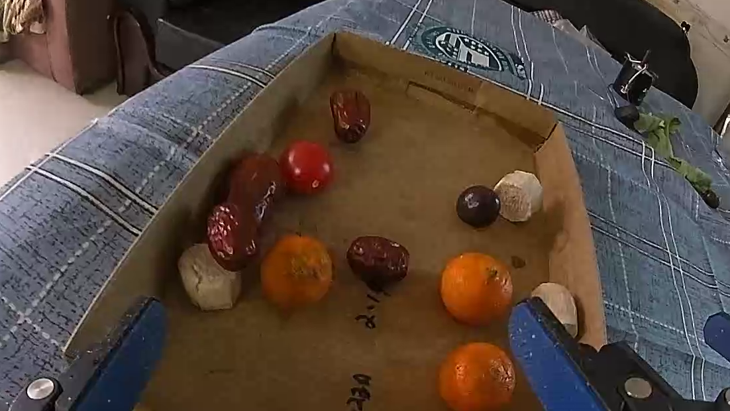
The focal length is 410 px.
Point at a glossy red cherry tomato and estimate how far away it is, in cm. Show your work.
Location: (307, 167)
Endpoints: (296, 140), (315, 192)
Span in the image = √((315 - 296)² + (192 - 140)²) = 55 px
Physical span ≈ 3.0 cm
Depth = focal length × physical span / span in the image = 410 × 3.0 / 55 = 22.4 cm
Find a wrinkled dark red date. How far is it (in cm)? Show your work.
Location: (378, 260)
Endpoints: (348, 247), (406, 276)
Span in the image = √((406 - 348)² + (276 - 247)²) = 65 px
Physical span ≈ 3.1 cm
Depth = focal length × physical span / span in the image = 410 × 3.1 / 65 = 19.6 cm
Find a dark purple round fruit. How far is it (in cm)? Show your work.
Location: (477, 205)
Endpoints: (468, 225), (488, 187)
Span in the image = √((488 - 468)² + (225 - 187)²) = 43 px
Physical span ≈ 2.5 cm
Depth = focal length × physical span / span in the image = 410 × 2.5 / 43 = 23.8 cm
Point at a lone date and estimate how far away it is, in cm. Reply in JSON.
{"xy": [350, 116], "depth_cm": 25.3}
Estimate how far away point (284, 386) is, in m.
0.15
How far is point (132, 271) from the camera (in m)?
0.14
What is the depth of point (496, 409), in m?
0.14
